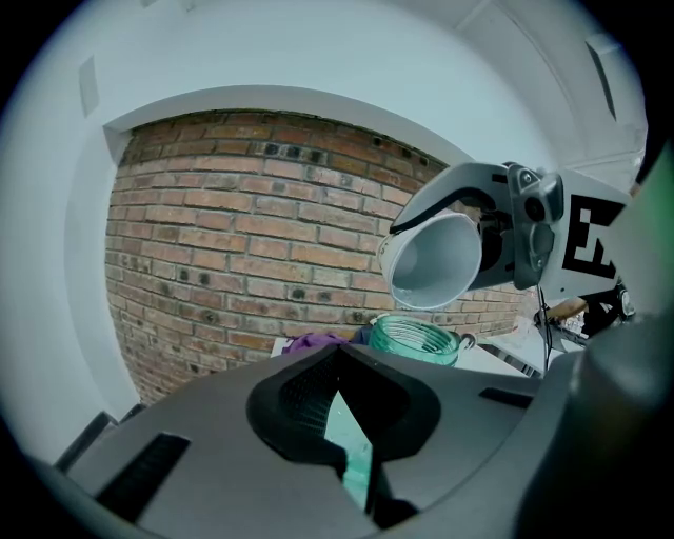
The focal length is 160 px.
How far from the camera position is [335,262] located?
45.9 cm

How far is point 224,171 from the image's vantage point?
365mm

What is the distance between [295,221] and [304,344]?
0.34 m

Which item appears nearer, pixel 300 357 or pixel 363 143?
pixel 300 357

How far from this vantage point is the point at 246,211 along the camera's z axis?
1.295ft

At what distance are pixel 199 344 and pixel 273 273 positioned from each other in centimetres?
37.2

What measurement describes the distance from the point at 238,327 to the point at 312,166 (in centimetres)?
53.0

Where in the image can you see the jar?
(413, 340)

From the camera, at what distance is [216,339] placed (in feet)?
1.36

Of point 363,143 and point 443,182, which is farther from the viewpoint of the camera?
point 363,143

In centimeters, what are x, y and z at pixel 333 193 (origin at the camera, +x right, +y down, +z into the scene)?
(-1.3, -22.0, 43.6)

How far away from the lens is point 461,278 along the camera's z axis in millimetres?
108

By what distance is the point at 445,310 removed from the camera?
1.882 ft

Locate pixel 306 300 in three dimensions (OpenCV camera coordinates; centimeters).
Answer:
(-8.9, 9.2, 45.4)

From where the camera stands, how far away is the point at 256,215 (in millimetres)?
402

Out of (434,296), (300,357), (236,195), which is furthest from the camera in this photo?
(236,195)

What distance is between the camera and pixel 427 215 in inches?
4.61

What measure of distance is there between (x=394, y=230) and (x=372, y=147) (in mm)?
477
